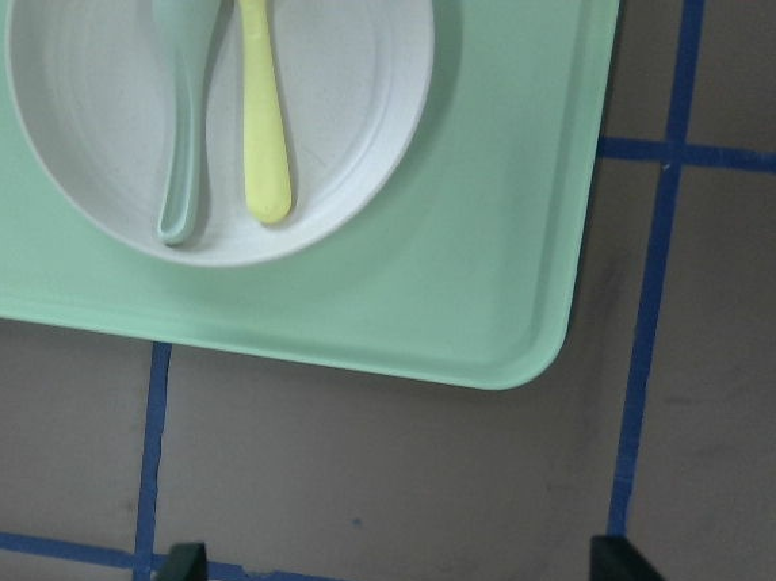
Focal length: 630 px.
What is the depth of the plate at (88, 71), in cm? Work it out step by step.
Actual size ~ 11.5 cm
Opposite edges: (220, 34), (220, 266)
Apparent size = 266 - 34 = 232 px
Depth = focal length * actual size / apparent size = 630 * 11.5 / 232 = 31.2 cm
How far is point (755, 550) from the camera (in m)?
0.310
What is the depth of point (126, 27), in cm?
30.9
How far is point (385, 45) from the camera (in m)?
0.299
